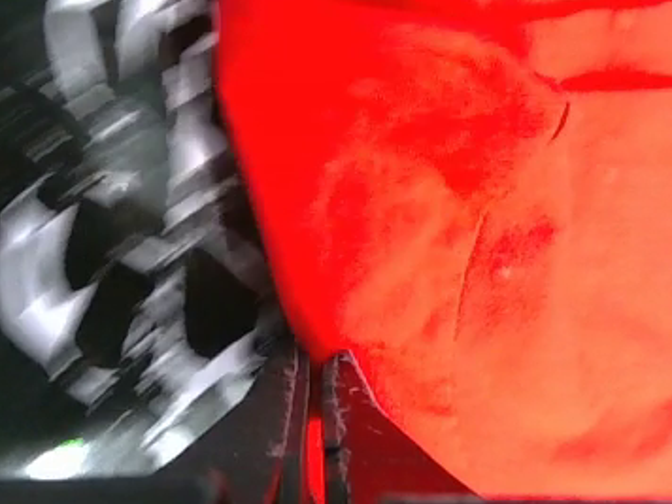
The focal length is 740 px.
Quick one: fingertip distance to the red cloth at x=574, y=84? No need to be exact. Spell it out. eight centimetres
